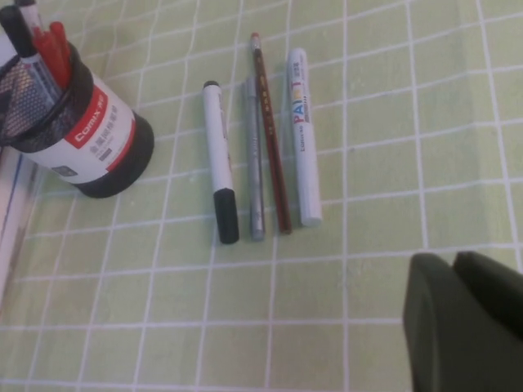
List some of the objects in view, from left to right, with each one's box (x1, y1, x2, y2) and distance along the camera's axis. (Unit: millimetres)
- black mesh pen holder: [0, 46, 154, 198], 359 mm
- gray pen: [0, 5, 61, 109], 312 mm
- red pen: [33, 32, 69, 89], 323 mm
- red pen: [49, 21, 70, 65], 320 mm
- white paint marker: [203, 81, 239, 244], 350 mm
- gray pen: [244, 77, 265, 241], 369 mm
- brown pencil: [251, 33, 292, 234], 344 mm
- white paint marker: [288, 48, 322, 226], 327 mm

